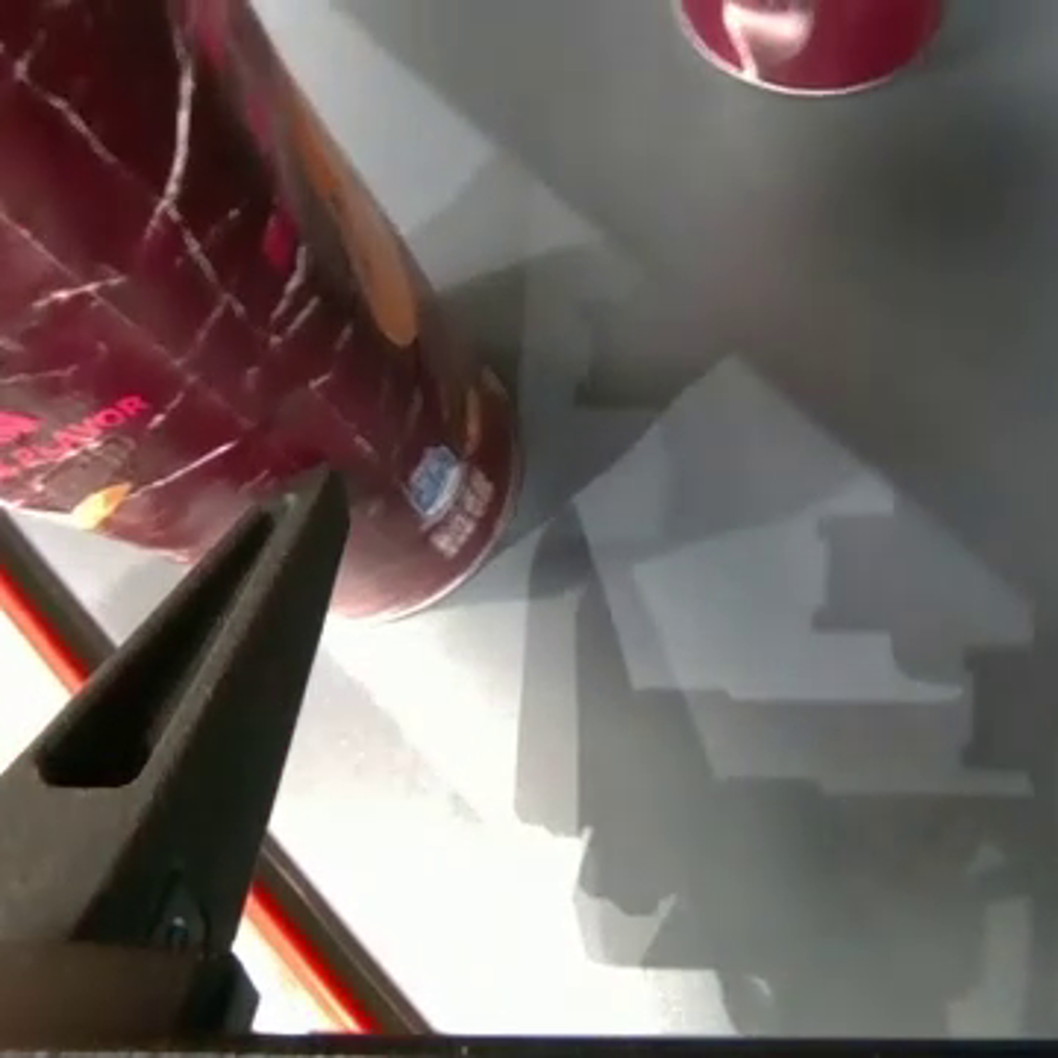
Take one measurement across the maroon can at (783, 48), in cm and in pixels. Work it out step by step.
Physical size ≈ 5.5 cm
Opposite edges: (697, 48), (921, 48)
Size in pixels = 921 − 697 = 224 px
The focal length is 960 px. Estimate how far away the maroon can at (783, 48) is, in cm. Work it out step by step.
Distance from the camera = focal length × physical size ÷ size in pixels = 960 × 5.5 ÷ 224 = 23.6 cm
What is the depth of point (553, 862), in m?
0.196
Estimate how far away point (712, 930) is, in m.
0.191
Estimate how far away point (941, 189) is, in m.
0.242
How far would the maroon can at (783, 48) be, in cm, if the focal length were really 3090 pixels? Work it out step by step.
Distance from the camera = focal length × physical size ÷ size in pixels = 3090 × 5.5 ÷ 224 = 75.9 cm
